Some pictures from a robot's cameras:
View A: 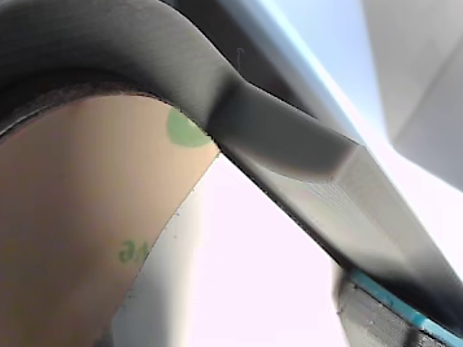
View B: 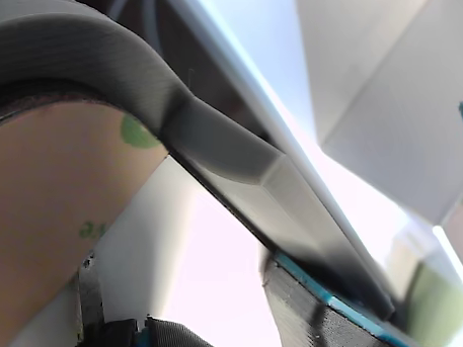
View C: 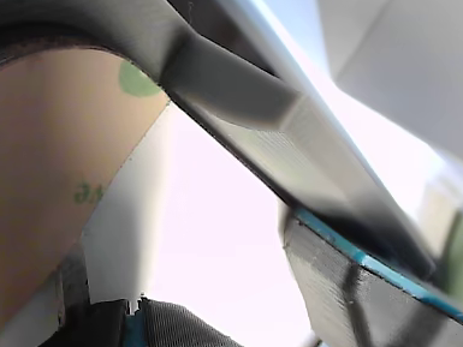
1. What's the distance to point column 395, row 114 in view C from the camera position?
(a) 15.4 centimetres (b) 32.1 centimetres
(b)
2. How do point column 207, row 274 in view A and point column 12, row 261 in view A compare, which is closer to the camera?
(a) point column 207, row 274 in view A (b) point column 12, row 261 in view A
(b)
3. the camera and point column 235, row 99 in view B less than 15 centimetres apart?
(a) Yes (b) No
(b)
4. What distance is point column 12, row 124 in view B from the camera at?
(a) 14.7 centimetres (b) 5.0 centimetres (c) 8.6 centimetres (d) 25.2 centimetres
(c)
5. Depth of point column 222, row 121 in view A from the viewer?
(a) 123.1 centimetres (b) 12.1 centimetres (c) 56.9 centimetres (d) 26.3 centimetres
(b)
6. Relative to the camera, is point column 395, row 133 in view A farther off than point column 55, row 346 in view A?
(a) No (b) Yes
(b)
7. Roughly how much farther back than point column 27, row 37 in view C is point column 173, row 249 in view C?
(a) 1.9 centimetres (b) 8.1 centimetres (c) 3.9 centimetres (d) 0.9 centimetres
(c)
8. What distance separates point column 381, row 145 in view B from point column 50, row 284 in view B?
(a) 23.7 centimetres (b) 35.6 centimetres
(a)
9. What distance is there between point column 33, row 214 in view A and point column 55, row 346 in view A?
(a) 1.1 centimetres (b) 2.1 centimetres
(b)
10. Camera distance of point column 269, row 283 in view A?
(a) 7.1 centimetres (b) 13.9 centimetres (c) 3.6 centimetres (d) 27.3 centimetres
(b)
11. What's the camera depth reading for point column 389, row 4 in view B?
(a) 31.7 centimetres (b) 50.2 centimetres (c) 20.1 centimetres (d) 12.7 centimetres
(a)
